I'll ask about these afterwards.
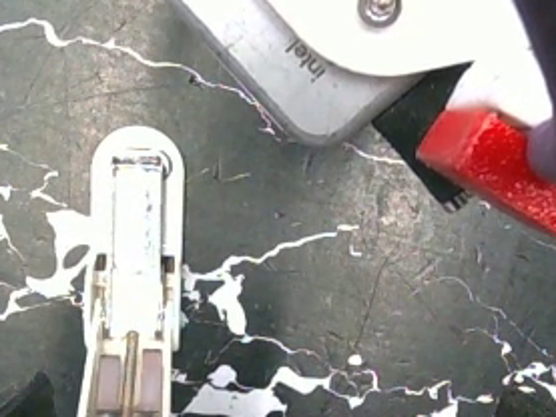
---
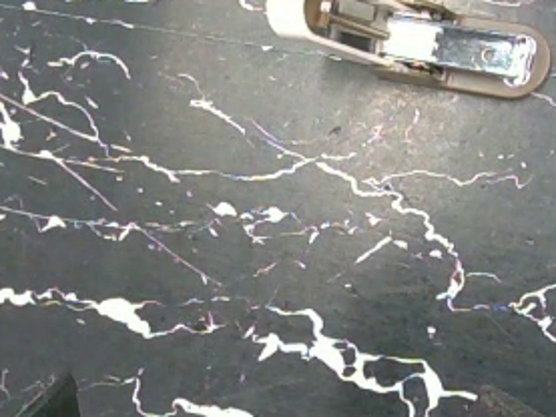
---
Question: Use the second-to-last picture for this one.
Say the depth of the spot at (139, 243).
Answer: 0.230 metres

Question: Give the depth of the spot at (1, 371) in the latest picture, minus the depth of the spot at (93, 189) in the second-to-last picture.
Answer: 0.137 metres

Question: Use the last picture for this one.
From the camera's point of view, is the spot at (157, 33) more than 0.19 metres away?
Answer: yes

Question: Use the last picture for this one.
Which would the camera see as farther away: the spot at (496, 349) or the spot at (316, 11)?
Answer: the spot at (496, 349)

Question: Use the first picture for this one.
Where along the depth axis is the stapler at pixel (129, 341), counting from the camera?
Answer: 0.214 metres

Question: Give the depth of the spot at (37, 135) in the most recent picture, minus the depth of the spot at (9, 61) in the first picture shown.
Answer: 0.124 metres

